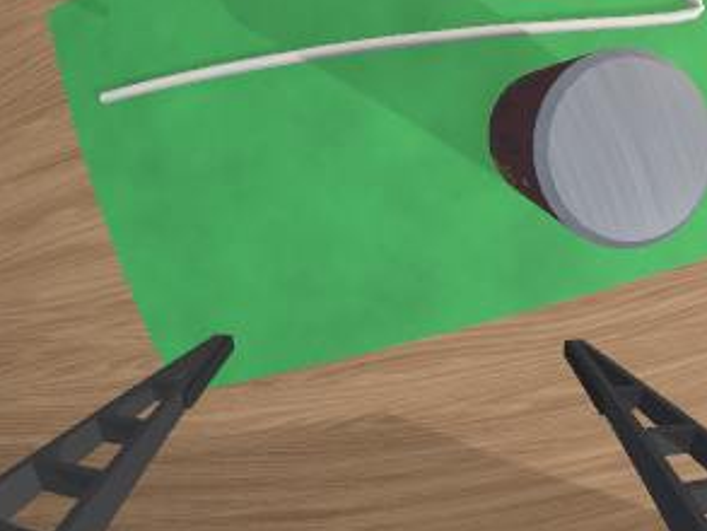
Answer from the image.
Q: Quick sanity check: the can at (606, 146) more than 90 mm out from the camera? Answer yes or no.
A: Yes
Q: I need the actual distance from pixel (669, 319) to the can at (606, 146), not the on-screen one.
A: 187 mm
Q: What depth does the camera see pixel (264, 213) at?
A: 290 mm
Q: At what distance from the camera does pixel (669, 319) appear?
A: 283 mm
